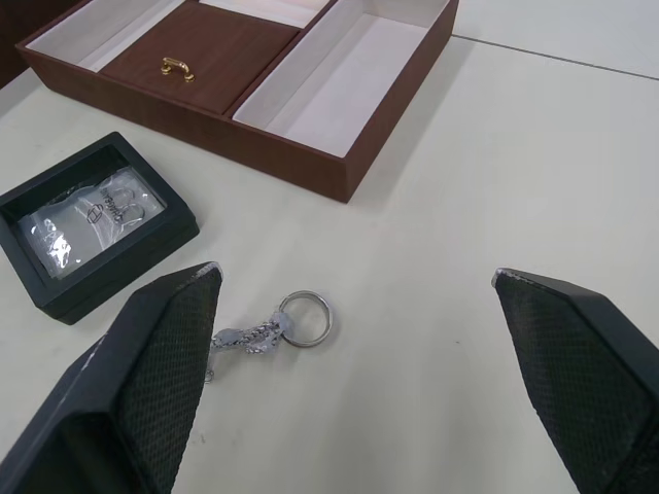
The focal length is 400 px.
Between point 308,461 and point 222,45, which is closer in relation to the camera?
point 308,461

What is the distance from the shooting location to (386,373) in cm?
14.5

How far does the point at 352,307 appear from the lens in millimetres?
160

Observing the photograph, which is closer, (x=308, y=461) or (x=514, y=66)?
(x=308, y=461)

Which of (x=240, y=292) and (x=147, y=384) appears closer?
(x=147, y=384)

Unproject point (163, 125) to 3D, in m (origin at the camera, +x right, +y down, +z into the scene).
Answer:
(-0.089, -0.065, 0.213)

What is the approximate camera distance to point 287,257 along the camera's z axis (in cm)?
17.5

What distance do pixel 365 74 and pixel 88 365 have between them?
8.86 inches

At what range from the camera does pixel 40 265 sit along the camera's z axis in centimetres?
16.8

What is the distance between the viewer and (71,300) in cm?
15.7

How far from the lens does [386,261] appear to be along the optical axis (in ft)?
0.561

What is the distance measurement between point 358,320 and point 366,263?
0.026 m

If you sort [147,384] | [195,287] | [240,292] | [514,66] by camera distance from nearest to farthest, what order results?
1. [147,384]
2. [195,287]
3. [240,292]
4. [514,66]

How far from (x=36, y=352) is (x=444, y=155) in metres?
0.201

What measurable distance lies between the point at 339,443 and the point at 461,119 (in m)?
0.171

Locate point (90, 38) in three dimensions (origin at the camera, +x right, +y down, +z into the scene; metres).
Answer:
(-0.152, -0.132, 0.250)

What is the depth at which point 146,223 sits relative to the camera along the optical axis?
168 millimetres

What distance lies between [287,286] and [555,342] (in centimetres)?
10.9

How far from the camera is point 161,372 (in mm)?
66

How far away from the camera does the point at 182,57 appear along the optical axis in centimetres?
21.0

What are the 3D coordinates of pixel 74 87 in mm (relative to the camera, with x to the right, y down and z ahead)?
(-149, -93, 231)

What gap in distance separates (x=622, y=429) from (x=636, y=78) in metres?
0.242

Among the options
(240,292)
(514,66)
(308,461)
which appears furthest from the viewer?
(514,66)
